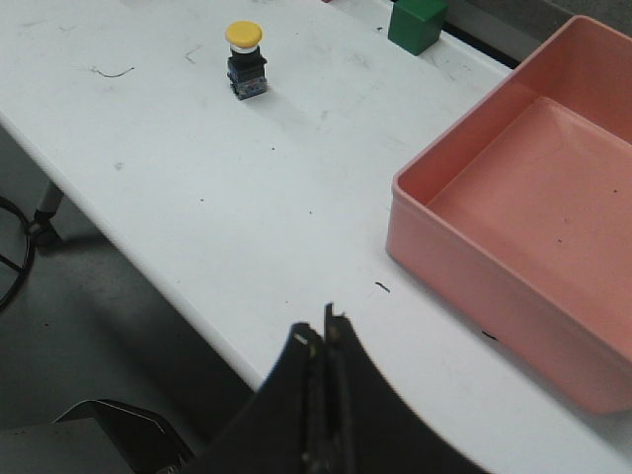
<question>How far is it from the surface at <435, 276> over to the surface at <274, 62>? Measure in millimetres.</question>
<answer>335 mm</answer>
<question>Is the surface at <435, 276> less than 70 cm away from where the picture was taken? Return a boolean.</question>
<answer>true</answer>
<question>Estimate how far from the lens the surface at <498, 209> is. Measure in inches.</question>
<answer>19 in</answer>
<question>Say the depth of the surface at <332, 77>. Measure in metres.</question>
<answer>0.58 m</answer>
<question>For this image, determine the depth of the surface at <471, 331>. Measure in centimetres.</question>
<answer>42 cm</answer>
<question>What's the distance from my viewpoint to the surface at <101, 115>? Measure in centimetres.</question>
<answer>53 cm</answer>
